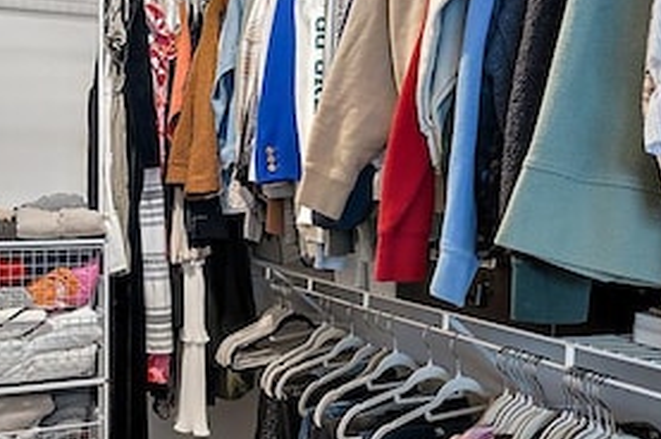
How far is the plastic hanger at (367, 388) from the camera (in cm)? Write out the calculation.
Edge pixels: (311, 419), (409, 356)
True size: about 26.1 cm
Size in pixels = sqrt((409 - 311)^2 + (419 - 356)^2) = 117 px
Focal length: about 690 px
Distance = focal length * true size / size in pixels = 690 * 26.1 / 117 = 153.9 cm
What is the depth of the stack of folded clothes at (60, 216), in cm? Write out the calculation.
Edge pixels: (14, 217), (103, 214)
True size: about 23.6 cm
Size in pixels = sqrt((103 - 14)^2 + (217 - 214)^2) = 89 px
Distance = focal length * true size / size in pixels = 690 * 23.6 / 89 = 183.0 cm
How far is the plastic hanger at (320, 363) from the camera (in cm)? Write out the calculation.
Edge pixels: (273, 397), (358, 336)
True size: about 25.4 cm
Size in pixels = sqrt((358 - 273)^2 + (397 - 336)^2) = 105 px
Distance = focal length * true size / size in pixels = 690 * 25.4 / 105 = 166.9 cm
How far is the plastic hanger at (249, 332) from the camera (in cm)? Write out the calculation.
Edge pixels: (216, 363), (287, 307)
True size: about 24.7 cm
Size in pixels = sqrt((287 - 216)^2 + (363 - 307)^2) = 90 px
Distance = focal length * true size / size in pixels = 690 * 24.7 / 90 = 189.4 cm
